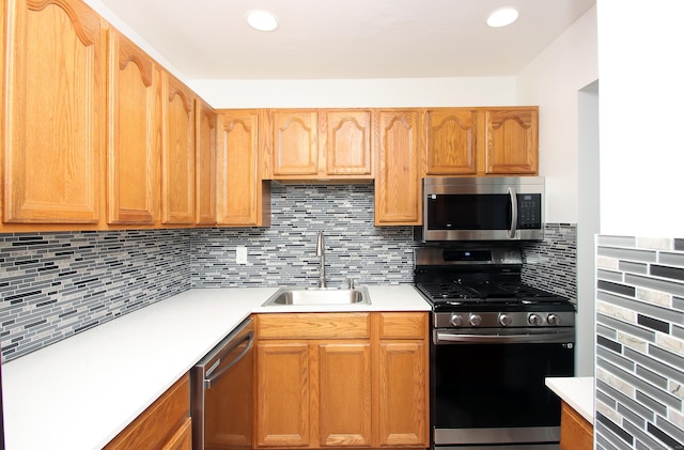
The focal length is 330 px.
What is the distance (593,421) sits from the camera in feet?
2.54

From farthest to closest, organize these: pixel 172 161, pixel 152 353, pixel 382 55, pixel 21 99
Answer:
pixel 382 55
pixel 172 161
pixel 152 353
pixel 21 99

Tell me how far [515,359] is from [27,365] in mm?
2196

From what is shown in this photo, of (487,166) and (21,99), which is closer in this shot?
(21,99)

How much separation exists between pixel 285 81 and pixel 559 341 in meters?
2.45

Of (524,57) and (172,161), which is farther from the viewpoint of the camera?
(524,57)

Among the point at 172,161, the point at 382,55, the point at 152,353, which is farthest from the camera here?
the point at 382,55

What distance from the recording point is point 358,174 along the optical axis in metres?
2.21

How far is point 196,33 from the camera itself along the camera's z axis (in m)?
1.87

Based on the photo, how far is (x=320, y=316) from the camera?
6.31 ft

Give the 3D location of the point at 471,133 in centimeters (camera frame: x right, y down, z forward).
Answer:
(87, -61, 220)

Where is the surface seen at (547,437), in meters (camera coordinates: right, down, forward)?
(1.15, 1.19, 1.83)

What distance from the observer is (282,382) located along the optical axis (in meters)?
1.91

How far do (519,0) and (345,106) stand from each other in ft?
3.97

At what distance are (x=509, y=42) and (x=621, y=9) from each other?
5.04 ft

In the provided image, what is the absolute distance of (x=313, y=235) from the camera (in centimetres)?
248

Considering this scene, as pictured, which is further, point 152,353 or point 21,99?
point 152,353

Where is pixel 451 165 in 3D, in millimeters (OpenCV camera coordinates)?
(733, -400, 2197)

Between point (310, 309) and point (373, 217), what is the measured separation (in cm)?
89

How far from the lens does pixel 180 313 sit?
1.76 meters

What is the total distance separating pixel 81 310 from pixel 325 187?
5.24 ft

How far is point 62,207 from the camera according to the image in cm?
101

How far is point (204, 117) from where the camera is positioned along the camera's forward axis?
79.9 inches
